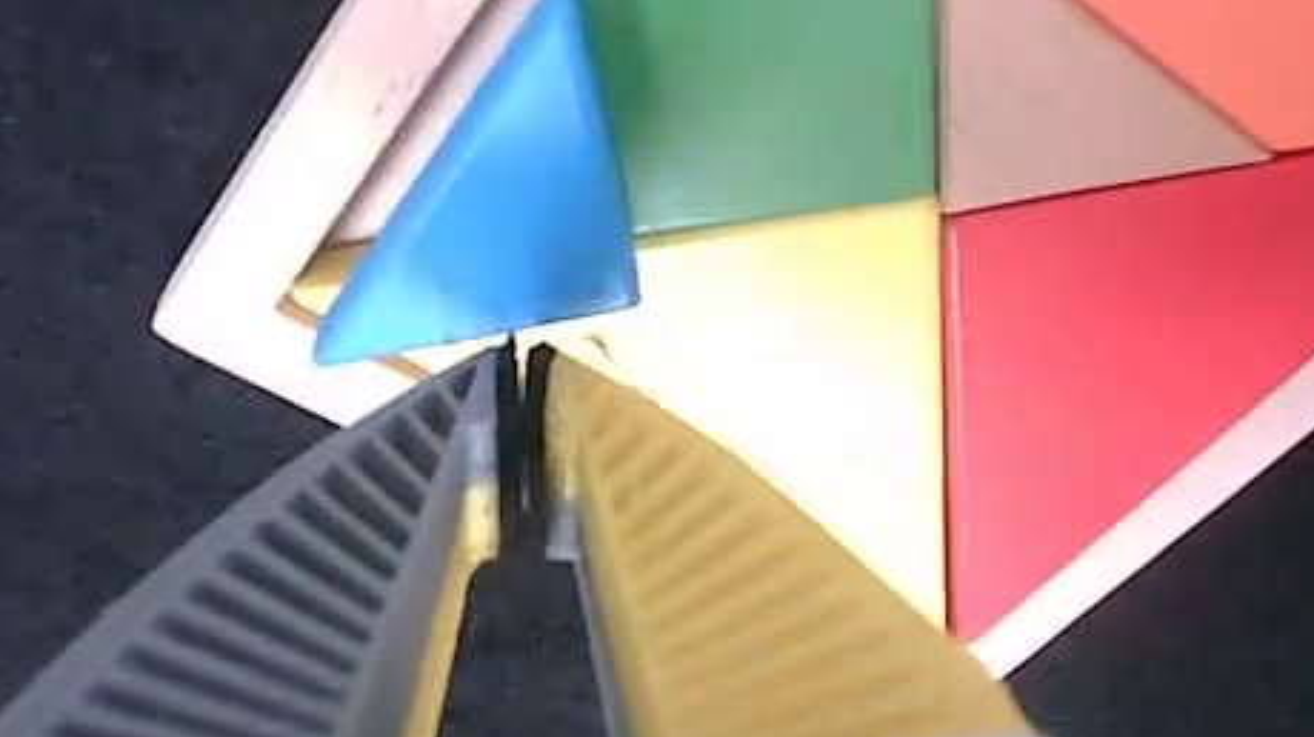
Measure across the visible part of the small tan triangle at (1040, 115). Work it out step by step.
Actual size ≈ 2.3 cm
Endpoints: (966, 210), (1107, 30)
Size in the image = √((1107 − 966)² + (210 − 30)²) = 229 px
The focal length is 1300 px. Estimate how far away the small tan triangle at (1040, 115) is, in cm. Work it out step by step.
Distance = focal length × actual size / size in the image = 1300 × 2.3 / 229 = 13.1 cm
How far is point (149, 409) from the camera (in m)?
0.15
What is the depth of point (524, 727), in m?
0.18
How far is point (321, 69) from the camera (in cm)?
12.8
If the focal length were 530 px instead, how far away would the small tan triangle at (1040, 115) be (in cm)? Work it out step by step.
Distance = focal length × actual size / size in the image = 530 × 2.3 / 229 = 5.3 cm
